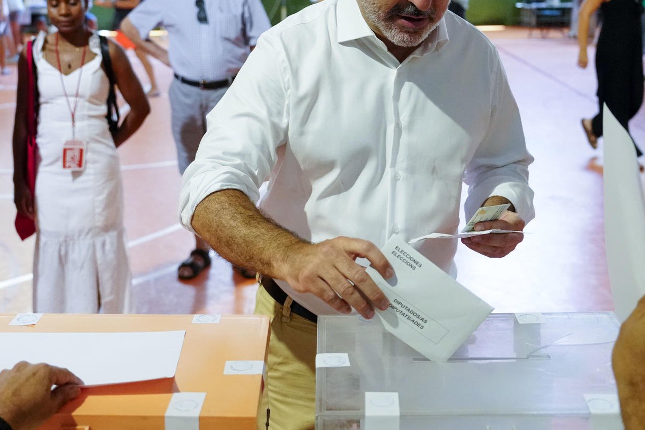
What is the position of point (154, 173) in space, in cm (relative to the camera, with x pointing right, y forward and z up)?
(-152, 827, 37)

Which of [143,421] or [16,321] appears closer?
[143,421]

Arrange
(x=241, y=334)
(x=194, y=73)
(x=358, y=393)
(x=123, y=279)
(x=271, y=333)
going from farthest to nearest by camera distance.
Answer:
(x=194, y=73)
(x=123, y=279)
(x=271, y=333)
(x=241, y=334)
(x=358, y=393)

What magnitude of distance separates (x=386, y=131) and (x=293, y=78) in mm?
264

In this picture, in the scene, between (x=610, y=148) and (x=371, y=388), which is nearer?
(x=610, y=148)

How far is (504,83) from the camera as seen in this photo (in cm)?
247

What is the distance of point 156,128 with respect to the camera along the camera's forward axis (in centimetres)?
1038

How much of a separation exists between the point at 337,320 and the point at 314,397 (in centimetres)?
51

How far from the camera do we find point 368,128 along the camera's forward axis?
2.25 meters

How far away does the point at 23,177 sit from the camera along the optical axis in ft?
13.8

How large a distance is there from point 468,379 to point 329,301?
288 mm

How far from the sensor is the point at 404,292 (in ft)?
5.65

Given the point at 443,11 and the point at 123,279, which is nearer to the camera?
the point at 443,11

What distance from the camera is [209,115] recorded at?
219 centimetres

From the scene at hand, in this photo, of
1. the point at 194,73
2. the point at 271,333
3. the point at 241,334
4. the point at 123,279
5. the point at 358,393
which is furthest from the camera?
the point at 194,73

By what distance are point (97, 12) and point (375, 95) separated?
812 inches

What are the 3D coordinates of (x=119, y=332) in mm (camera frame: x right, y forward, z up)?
(-443, 2012, -257)

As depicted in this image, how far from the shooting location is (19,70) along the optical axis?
13.6 ft

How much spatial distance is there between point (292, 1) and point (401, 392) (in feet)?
66.5

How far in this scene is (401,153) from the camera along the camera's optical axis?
227 cm

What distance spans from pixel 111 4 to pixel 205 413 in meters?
11.9

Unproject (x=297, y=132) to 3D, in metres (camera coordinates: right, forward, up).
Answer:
(-0.06, 2.22, 0.20)

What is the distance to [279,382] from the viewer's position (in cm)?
247
